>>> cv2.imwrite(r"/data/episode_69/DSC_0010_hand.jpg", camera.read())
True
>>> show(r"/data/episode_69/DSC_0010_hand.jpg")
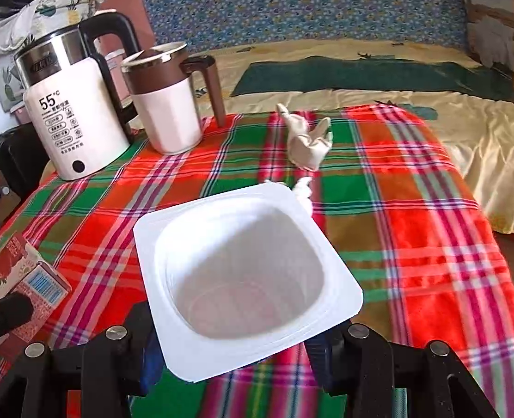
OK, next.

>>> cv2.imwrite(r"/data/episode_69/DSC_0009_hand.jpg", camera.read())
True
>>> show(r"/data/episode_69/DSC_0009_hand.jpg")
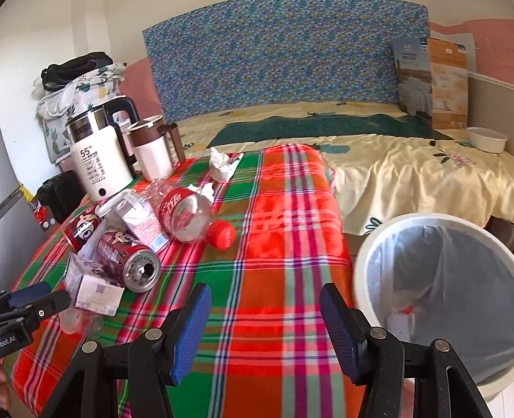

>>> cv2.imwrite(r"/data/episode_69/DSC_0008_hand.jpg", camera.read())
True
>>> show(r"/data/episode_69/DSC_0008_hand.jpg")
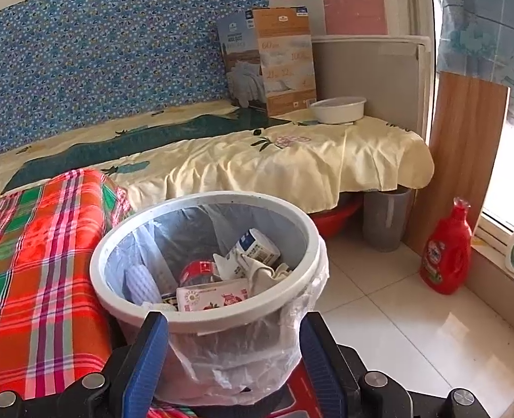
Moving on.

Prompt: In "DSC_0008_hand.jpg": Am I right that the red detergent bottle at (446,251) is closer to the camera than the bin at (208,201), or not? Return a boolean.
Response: False

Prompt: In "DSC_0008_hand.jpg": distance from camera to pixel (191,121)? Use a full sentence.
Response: Pixel (191,121) has a depth from the camera of 53.8 in.

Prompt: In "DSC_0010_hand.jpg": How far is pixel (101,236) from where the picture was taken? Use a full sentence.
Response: The distance between the camera and pixel (101,236) comes out to 9.8 in.

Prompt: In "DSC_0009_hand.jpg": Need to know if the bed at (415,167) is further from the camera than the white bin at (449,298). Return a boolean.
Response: True

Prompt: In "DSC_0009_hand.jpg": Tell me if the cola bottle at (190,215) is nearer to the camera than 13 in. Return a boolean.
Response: True

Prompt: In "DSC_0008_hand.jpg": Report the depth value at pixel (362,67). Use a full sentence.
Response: The depth of pixel (362,67) is 45.5 in.

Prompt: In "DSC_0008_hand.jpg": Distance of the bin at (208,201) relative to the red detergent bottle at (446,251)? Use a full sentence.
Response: The bin at (208,201) lies at a distance from the red detergent bottle at (446,251) of about 32.1 in.

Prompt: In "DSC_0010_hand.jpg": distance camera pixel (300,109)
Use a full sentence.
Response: The camera is separated from pixel (300,109) by 23.5 in.

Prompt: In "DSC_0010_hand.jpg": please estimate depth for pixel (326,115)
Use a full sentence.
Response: Pixel (326,115) sits 14.8 in from the camera.

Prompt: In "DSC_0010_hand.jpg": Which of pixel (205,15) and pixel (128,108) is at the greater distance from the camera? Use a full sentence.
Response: Comparing pixel (205,15) with pixel (128,108), the object at greater depth is pixel (205,15).

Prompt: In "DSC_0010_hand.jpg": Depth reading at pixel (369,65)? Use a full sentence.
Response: The distance between the lens and pixel (369,65) is 34.3 in.

